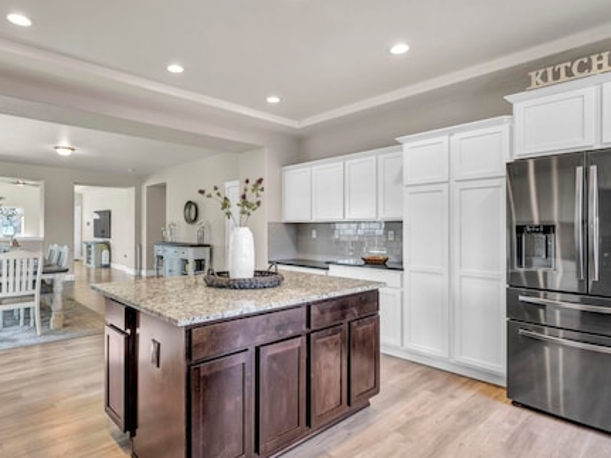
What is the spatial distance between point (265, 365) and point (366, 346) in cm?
94

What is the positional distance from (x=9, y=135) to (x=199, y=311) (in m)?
5.64

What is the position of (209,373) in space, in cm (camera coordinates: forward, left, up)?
(173, 45, -66)

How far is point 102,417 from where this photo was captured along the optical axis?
2481 mm

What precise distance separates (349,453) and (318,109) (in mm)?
3525

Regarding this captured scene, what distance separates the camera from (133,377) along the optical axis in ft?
6.80

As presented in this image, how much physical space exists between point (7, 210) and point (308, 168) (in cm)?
855

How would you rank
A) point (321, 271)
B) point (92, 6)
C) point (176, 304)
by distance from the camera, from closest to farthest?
point (176, 304), point (92, 6), point (321, 271)

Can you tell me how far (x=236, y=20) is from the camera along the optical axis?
2539 millimetres

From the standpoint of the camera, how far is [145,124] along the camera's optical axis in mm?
3952

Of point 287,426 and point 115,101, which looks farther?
point 115,101

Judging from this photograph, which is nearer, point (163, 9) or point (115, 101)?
point (163, 9)

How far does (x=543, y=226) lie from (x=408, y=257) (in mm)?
1206

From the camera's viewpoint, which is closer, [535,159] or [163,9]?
[163,9]

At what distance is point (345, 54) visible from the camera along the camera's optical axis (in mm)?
3136

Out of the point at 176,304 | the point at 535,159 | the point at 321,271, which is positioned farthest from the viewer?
the point at 321,271

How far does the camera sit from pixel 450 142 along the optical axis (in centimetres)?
354

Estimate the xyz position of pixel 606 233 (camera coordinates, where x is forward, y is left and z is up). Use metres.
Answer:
(2.63, -1.84, -0.02)

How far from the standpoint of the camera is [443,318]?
3.60 m

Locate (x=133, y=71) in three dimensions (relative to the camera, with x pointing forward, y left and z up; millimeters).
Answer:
(3222, 1504, 1372)

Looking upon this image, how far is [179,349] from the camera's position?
1674 millimetres

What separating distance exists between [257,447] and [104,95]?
10.8 ft

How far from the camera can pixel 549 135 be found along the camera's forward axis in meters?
2.95
